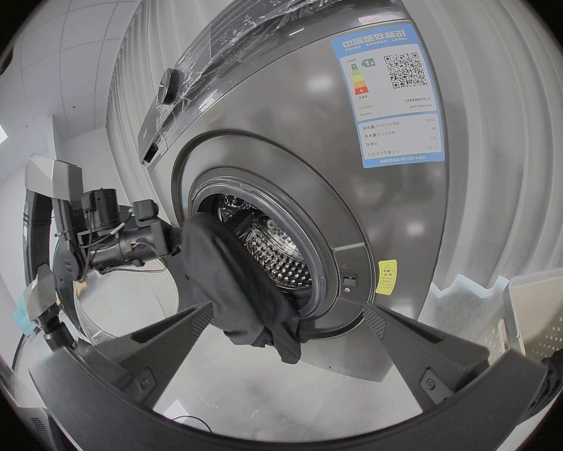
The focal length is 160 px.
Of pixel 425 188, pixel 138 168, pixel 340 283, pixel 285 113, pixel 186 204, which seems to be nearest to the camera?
pixel 425 188

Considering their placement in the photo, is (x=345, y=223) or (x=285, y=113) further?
(x=345, y=223)

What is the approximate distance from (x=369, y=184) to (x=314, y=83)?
0.324ft

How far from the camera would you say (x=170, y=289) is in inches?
14.11

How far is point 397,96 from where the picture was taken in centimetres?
8.1

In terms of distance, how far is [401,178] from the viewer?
0.358ft

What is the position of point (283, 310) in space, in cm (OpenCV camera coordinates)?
(0.3, 15.8, 28.1)

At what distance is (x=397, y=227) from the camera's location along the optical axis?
0.426 feet

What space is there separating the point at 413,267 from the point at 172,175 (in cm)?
42.8

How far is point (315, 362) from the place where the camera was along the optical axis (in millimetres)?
420

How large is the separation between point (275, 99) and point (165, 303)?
1.584ft

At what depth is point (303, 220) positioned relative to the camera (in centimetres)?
19.5

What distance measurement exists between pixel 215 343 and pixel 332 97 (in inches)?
35.60

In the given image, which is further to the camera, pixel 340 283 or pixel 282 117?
pixel 340 283

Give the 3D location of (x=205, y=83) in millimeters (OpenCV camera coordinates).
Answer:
(-92, -171, 144)

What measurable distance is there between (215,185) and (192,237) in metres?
0.091

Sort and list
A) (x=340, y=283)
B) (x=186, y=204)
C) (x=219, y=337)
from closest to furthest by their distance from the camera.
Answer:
(x=340, y=283)
(x=186, y=204)
(x=219, y=337)

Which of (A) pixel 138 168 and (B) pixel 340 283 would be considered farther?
(A) pixel 138 168

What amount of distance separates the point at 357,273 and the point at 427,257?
83 mm

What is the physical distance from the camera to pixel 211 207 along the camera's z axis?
36.1 cm

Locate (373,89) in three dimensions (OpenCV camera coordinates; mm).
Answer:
(68, -101, 87)

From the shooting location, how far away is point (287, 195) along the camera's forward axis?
188 mm

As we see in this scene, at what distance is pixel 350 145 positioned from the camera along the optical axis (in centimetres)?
11.9
